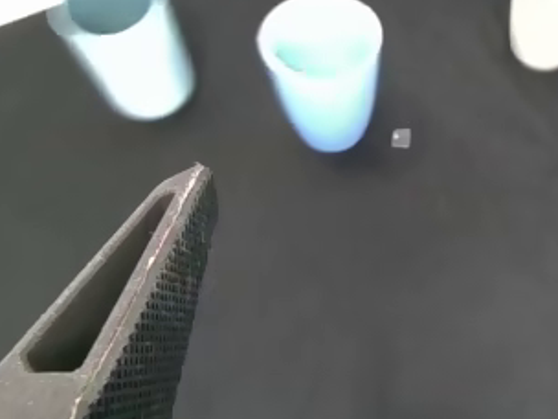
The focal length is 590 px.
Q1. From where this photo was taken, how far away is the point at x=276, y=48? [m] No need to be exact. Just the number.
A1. 0.42

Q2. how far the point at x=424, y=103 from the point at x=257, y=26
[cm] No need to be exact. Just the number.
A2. 17

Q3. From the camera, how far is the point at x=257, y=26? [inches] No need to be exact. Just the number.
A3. 21

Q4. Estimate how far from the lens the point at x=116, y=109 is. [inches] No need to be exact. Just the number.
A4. 21

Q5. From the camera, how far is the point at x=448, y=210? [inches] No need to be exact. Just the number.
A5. 17

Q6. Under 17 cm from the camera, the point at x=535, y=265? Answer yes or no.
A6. no

